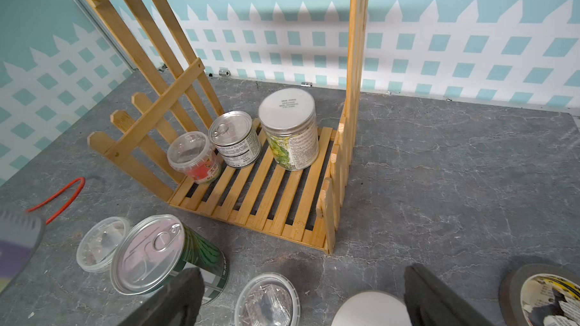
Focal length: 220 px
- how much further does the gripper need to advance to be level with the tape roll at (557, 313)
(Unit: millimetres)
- About 82 mm.
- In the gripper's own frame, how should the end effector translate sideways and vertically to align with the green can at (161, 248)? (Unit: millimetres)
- 150 mm left and 89 mm down.
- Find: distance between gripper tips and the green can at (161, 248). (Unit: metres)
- About 0.202 m.
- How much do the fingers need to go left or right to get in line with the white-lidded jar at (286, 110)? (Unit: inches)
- 1.0 in left.
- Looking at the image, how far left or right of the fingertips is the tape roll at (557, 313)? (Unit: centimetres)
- 28.1 cm right.
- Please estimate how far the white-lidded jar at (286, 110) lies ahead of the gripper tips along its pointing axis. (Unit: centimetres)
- About 25.3 cm.
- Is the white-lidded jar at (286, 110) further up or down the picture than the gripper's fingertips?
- Up.
